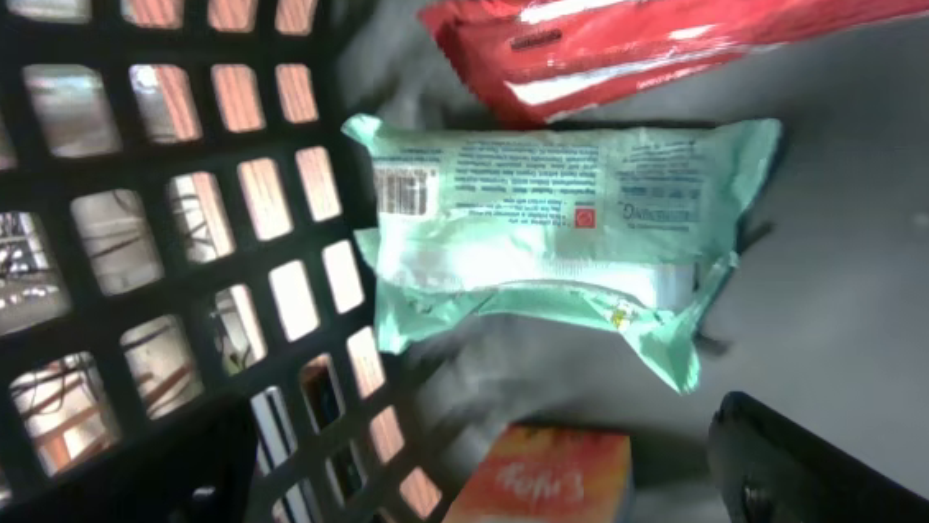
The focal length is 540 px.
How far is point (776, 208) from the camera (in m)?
0.151
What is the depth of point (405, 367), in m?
0.221
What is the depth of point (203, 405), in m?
0.154
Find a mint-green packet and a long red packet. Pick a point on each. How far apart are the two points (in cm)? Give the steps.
Mint-green packet: at (556, 226), depth ≈ 15.1 cm
Long red packet: at (556, 48), depth ≈ 15.7 cm
Difference across the image ≈ 5.2 cm
Depth difference = 15.7 − 15.1 = 0.6 cm
Total distance = √(difference across the image² + depth difference²) = √(5.2² + 0.6²) = 5.2 cm
